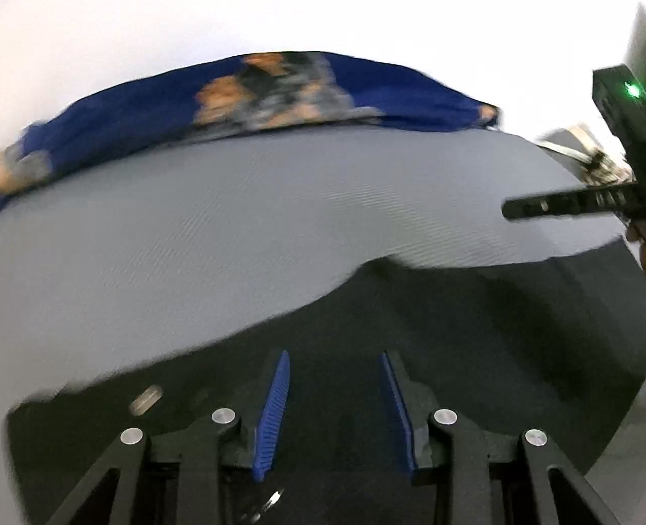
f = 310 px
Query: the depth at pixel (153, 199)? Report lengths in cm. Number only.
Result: 31
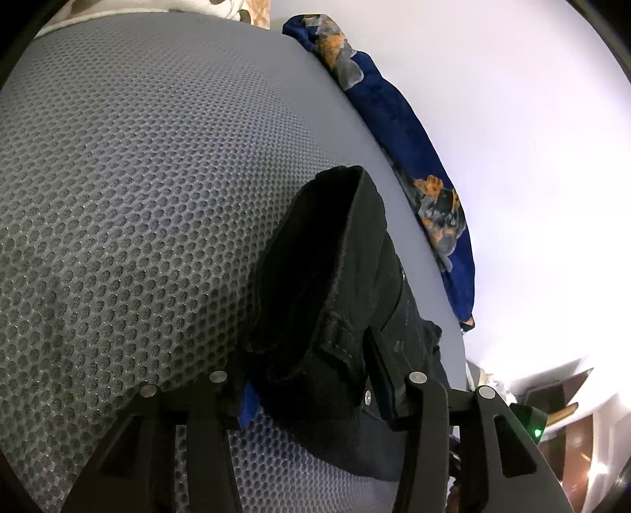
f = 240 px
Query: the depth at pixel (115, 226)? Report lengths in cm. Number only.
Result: 7
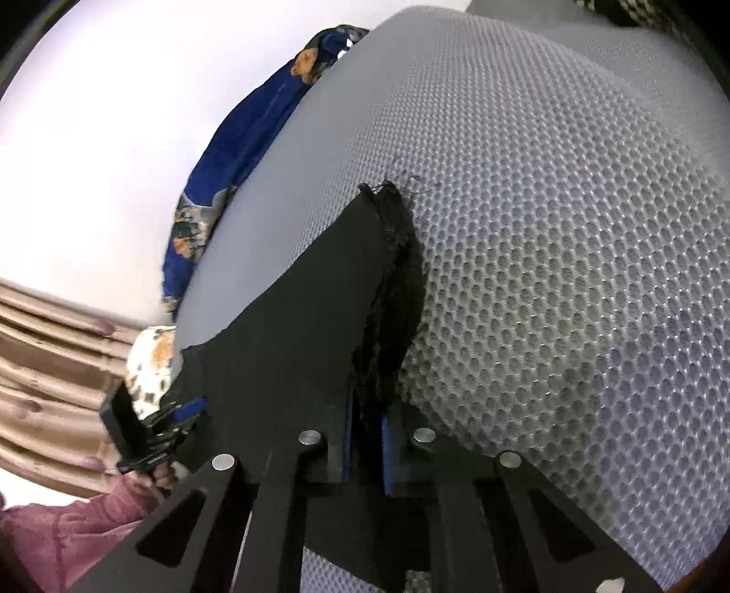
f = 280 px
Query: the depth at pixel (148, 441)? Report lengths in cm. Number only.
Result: 26
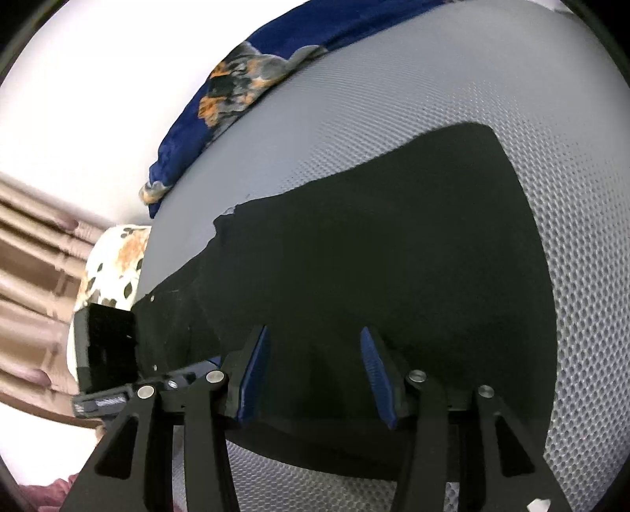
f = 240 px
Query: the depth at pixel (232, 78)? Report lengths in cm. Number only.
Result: 34
